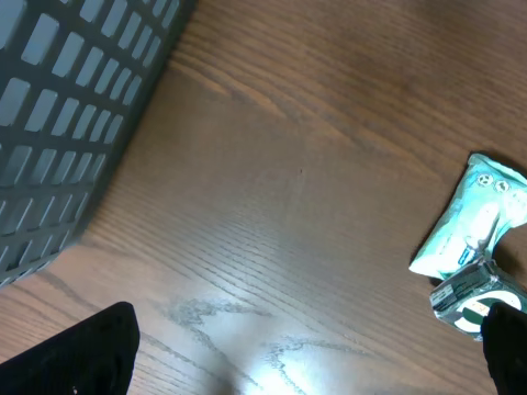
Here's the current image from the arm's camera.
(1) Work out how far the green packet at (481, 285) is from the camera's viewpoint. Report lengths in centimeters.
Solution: Depth: 28.9 cm.
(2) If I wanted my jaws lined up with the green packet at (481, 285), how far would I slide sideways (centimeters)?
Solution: 14.3 cm to the right.
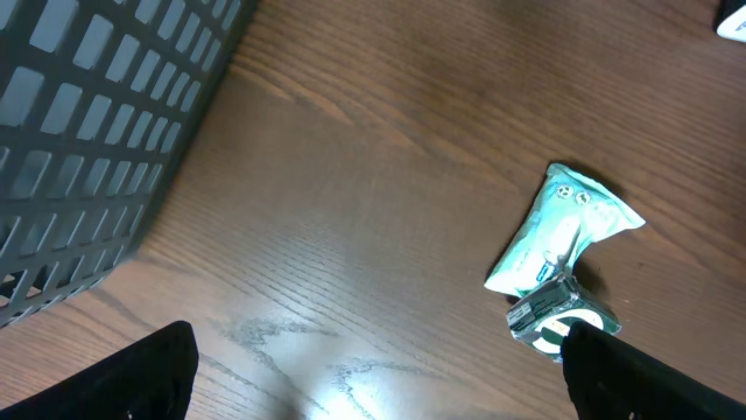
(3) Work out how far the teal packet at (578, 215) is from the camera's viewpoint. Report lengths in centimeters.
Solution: Depth: 31.0 cm.
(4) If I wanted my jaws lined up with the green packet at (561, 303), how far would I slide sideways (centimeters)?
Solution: 14.3 cm to the right.
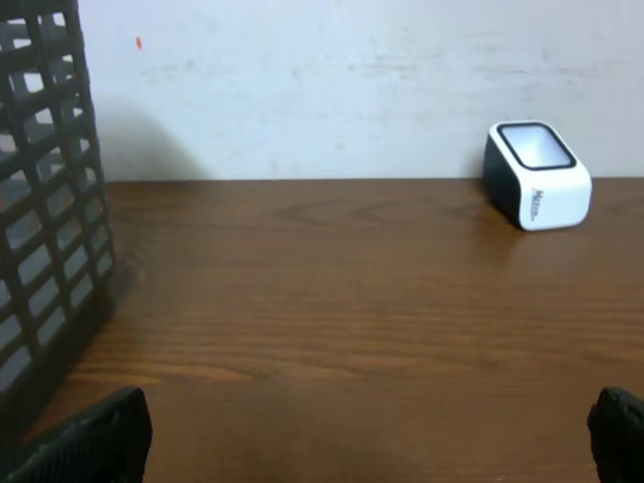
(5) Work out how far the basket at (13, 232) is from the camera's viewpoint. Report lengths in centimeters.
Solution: Depth: 23.9 cm.
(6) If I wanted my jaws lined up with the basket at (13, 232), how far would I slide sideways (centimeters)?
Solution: 18.7 cm to the left.
